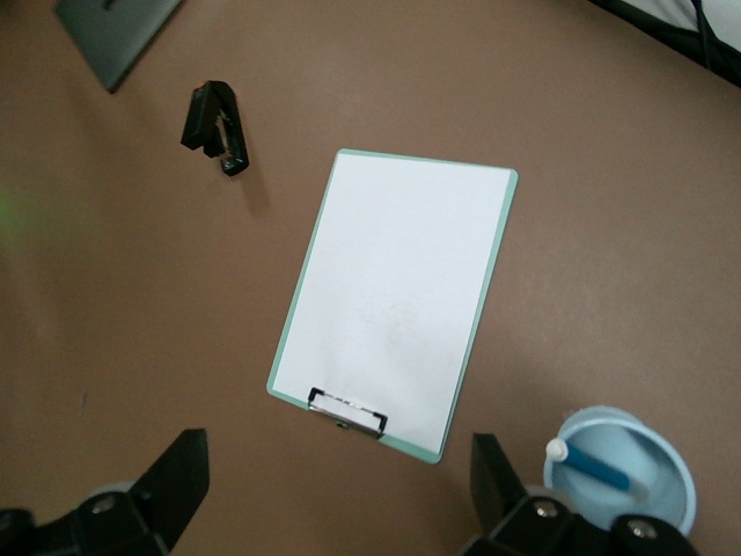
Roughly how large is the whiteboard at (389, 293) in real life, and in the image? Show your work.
True span ≈ 28.2 cm
Edge pixels: (358, 405), (427, 159)
Span in the image = √((427 − 358)² + (405 − 159)²) = 255 px
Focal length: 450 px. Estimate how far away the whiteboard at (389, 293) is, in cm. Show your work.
Depth = focal length × true span / span in the image = 450 × 28.2 / 255 = 49.8 cm
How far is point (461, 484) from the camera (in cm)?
42.7
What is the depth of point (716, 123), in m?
0.396
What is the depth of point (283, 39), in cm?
63.0
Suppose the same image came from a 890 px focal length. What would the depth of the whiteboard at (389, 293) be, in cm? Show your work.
Depth = focal length × true span / span in the image = 890 × 28.2 / 255 = 98.4 cm
